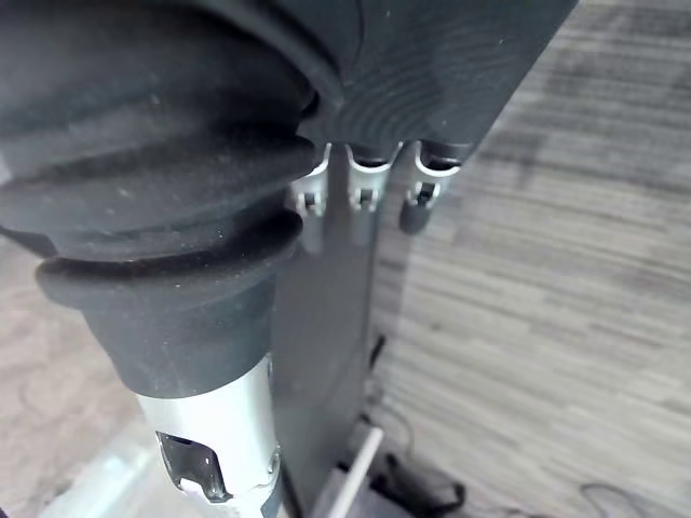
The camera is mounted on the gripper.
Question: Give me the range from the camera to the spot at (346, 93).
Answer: 0.075 meters

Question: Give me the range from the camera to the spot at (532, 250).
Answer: 0.685 meters

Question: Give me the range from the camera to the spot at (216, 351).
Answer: 0.062 meters

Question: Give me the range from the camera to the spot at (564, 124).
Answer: 0.526 meters

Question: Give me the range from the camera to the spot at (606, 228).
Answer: 0.588 meters

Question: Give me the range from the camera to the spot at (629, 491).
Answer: 0.986 meters

